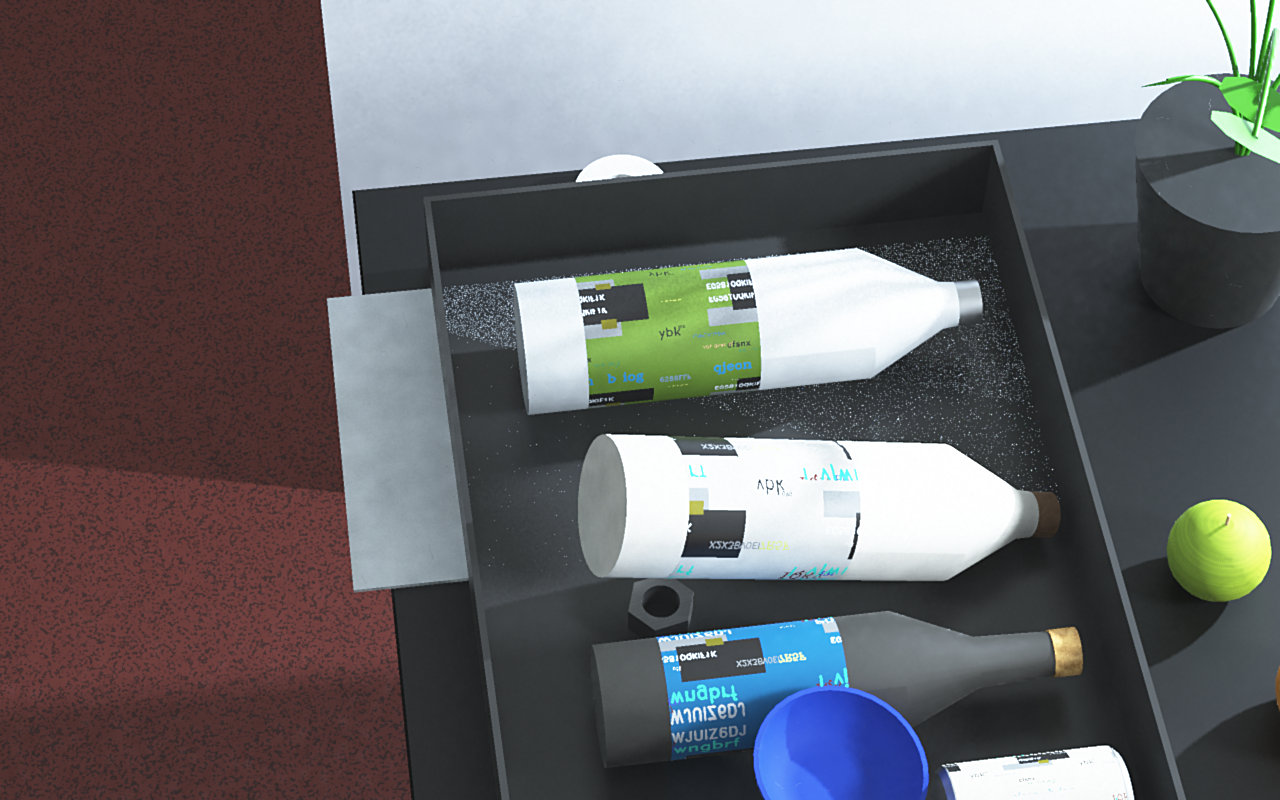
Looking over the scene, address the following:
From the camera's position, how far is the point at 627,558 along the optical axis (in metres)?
1.81

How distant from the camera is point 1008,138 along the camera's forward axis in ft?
7.15

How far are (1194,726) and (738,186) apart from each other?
0.49 meters

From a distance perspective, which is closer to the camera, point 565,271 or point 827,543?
point 827,543

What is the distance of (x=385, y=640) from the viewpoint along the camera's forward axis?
282.4 centimetres

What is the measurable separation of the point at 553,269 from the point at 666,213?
0.291ft

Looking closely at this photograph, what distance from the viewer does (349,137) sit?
2.51m

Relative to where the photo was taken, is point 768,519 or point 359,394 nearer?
point 768,519

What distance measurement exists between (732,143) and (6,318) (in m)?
0.88

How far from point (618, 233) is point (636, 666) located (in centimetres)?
39.5

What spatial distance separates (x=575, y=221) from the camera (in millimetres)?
2077

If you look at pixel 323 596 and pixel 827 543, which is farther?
pixel 323 596

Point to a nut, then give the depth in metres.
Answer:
(660, 594), 1.924 metres

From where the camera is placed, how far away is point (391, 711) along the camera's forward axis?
277.8 cm

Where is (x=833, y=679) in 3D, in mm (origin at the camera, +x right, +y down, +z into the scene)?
(117, 169, 1816)

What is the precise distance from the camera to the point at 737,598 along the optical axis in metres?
1.93

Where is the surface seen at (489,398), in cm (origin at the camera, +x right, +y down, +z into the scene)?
(-10.2, -0.1, 202.8)

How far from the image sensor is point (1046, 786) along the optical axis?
1.77 metres
